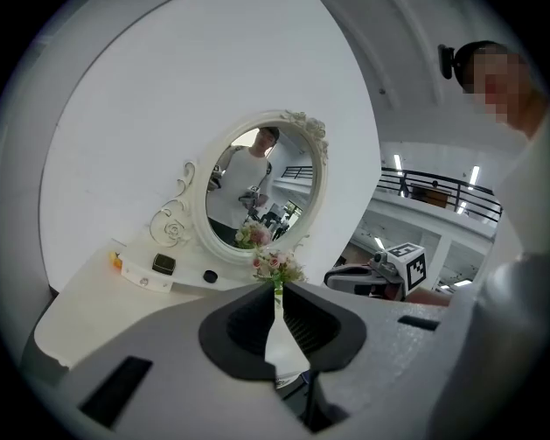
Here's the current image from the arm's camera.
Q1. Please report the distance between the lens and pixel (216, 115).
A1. 328 millimeters

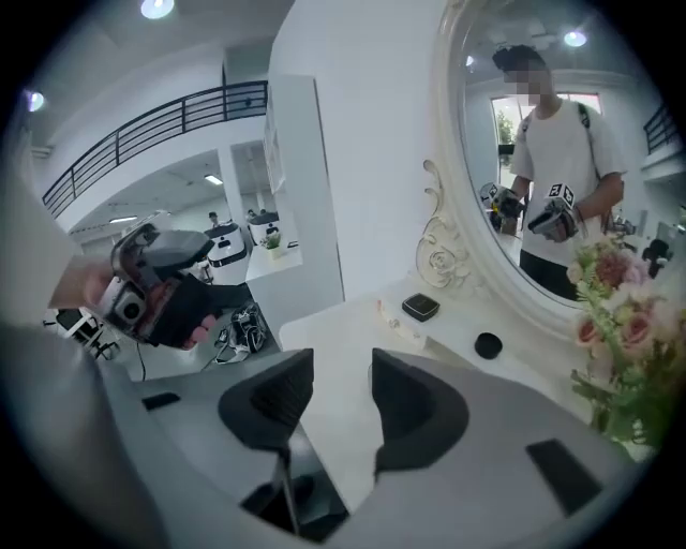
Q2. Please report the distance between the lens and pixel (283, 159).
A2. 702 millimeters

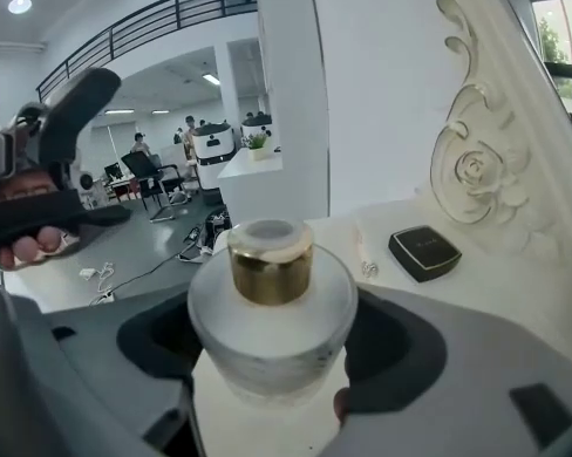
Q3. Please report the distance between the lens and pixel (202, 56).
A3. 1936 millimeters

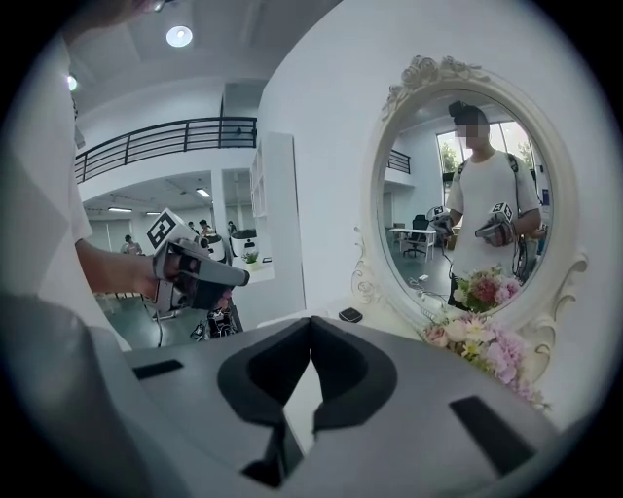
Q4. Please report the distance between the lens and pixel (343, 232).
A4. 619 millimeters

